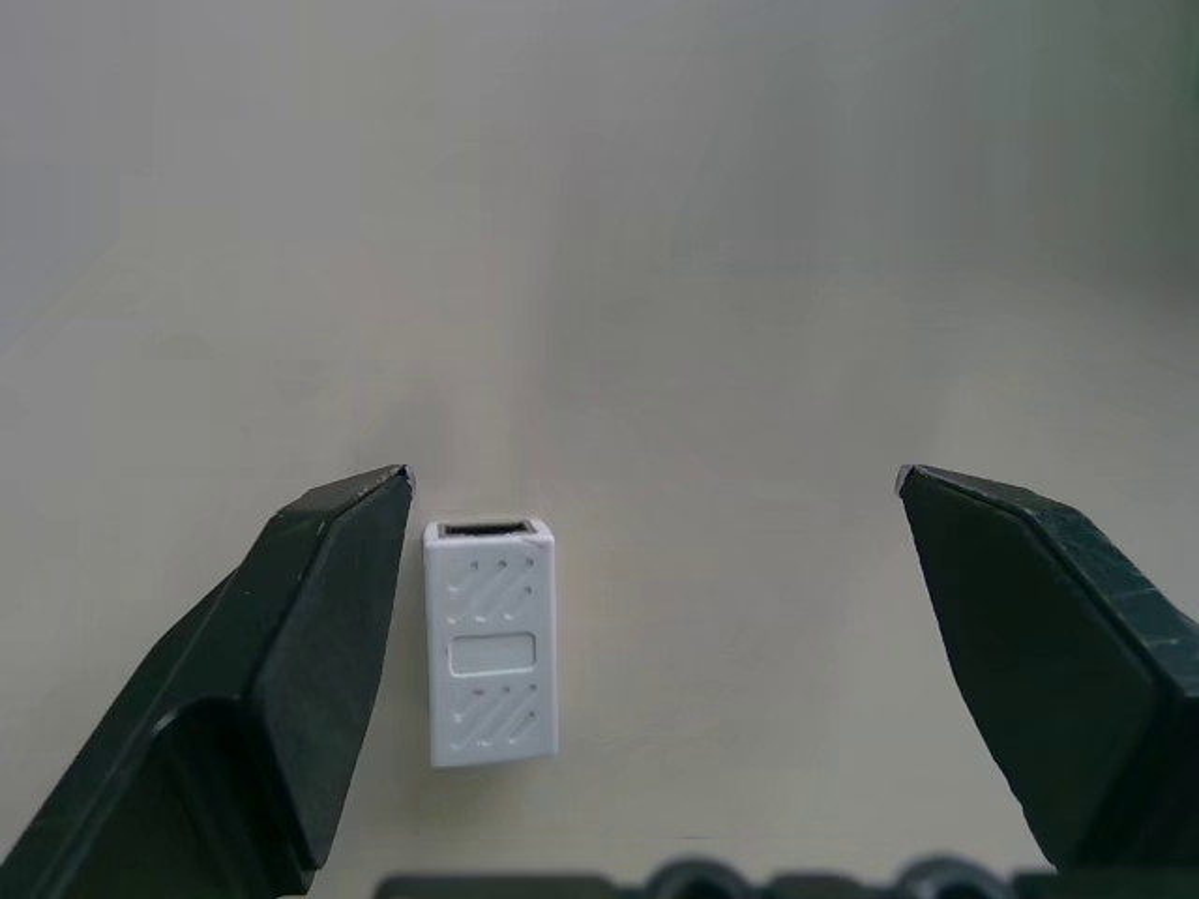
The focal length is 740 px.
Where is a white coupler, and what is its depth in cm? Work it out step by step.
Location: (491, 643)
Opposite edges: (488, 522), (497, 760)
Span in the image = √((497 - 488)² + (760 - 522)²) = 238 px
Real span ≈ 3.8 cm
Depth = focal length × real span / span in the image = 740 × 3.8 / 238 = 11.8 cm
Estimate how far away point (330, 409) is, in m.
0.12
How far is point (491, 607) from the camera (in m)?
0.12
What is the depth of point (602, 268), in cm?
12.6
